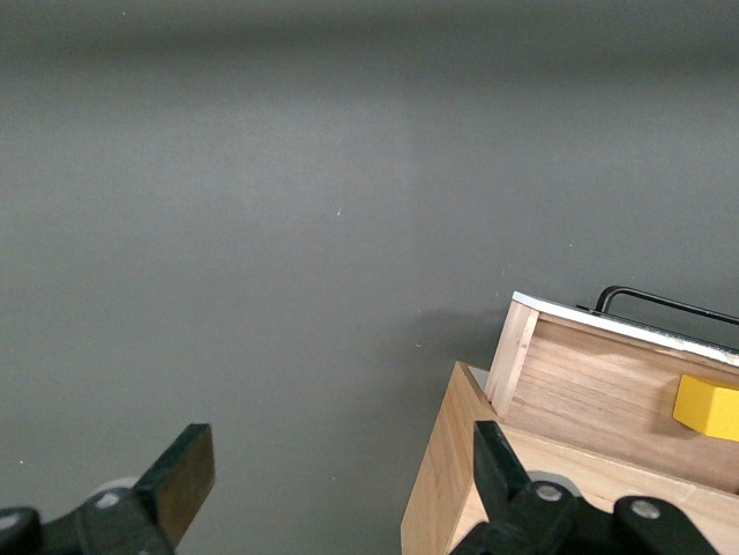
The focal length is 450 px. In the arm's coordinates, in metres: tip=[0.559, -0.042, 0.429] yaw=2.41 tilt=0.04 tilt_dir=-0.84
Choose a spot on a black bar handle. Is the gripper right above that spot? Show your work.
Black bar handle: at (606, 297)
Going straight down, the gripper lands at: (378, 301)
Gap right in the image: about 0.235 m
Gap up in the image: about 0.019 m
Image right, in the arm's axes = (cos(yaw), sin(yaw)) = (cos(2.41), sin(2.41)) = (-0.744, 0.668)
Image up, in the arm's axes = (-sin(yaw), cos(yaw)) = (-0.668, -0.744)
Move = gap right * image right + gap up * image up = 0.235 * (-0.744, 0.668) + 0.019 * (-0.668, -0.744) = (-0.188, 0.143) m
Goal = tip + move = (0.559, -0.042) + (-0.188, 0.143) = (0.371, 0.101) m
Length of the move = sqrt((-0.188)^2 + 0.143^2) = 0.236 m
Lined up (within 0.02 m)? 0.236 >= 0.02, so no
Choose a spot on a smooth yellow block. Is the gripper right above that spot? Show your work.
Smooth yellow block: at (707, 405)
Going straight down, the gripper lands at: (378, 301)
Gap right in the image: about 0.327 m
Gap up in the image: about -0.088 m
Image right, in the arm's axes = (cos(yaw), sin(yaw)) = (cos(2.41), sin(2.41)) = (-0.744, 0.668)
Image up, in the arm's axes = (-sin(yaw), cos(yaw)) = (-0.668, -0.744)
Move = gap right * image right + gap up * image up = 0.327 * (-0.744, 0.668) + (-0.088) * (-0.668, -0.744) = (-0.185, 0.284) m
Goal = tip + move = (0.559, -0.042) + (-0.185, 0.284) = (0.374, 0.242) m
Length of the move = sqrt((-0.185)^2 + 0.284^2) = 0.339 m
Lined up (within 0.02 m)? 0.339 >= 0.02, so no
